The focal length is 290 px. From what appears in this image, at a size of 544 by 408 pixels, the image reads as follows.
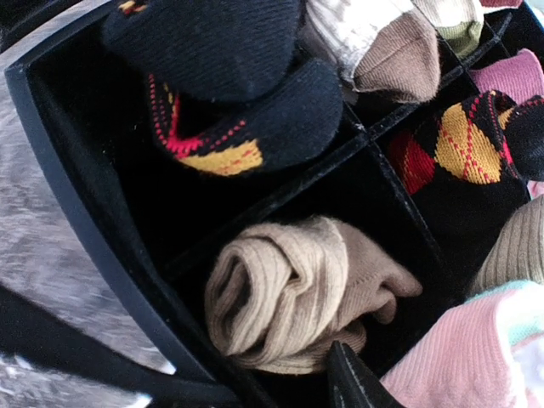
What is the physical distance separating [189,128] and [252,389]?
0.239 feet

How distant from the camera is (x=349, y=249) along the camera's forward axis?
0.314 ft

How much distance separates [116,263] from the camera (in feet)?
0.198

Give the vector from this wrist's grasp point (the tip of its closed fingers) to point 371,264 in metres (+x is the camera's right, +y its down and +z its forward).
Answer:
(0.036, -0.032, 0.008)

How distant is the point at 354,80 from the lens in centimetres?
9.7

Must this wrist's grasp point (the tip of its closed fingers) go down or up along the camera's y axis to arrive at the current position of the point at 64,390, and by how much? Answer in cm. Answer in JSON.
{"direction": "down", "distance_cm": 4.3}

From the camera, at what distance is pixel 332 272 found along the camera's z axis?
84 millimetres

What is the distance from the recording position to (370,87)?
9.9cm

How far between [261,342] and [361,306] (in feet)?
0.131

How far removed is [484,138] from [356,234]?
0.072 meters

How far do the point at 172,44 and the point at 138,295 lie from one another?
5.6cm

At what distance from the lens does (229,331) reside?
0.073m

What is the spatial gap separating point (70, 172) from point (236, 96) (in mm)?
45

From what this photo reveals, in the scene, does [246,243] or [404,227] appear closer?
[246,243]

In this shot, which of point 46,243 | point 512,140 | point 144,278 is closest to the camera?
point 144,278

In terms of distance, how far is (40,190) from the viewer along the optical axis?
0.116m

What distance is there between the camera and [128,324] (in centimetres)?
11.9

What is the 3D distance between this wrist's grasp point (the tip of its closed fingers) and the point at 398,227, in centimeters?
7.0

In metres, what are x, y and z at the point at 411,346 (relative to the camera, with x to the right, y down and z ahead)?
(0.059, 0.056, 0.098)

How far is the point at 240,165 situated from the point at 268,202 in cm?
1.7

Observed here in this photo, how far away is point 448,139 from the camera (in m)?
0.113

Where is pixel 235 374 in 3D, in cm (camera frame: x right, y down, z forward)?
(-0.8, 4.7, 7.1)

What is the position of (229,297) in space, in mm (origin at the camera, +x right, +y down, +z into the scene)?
(-10, 25, 75)

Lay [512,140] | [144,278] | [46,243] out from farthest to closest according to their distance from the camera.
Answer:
1. [46,243]
2. [512,140]
3. [144,278]

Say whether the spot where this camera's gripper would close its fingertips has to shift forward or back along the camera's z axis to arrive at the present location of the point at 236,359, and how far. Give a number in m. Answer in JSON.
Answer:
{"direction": "back", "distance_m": 0.018}

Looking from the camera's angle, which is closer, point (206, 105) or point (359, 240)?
point (206, 105)
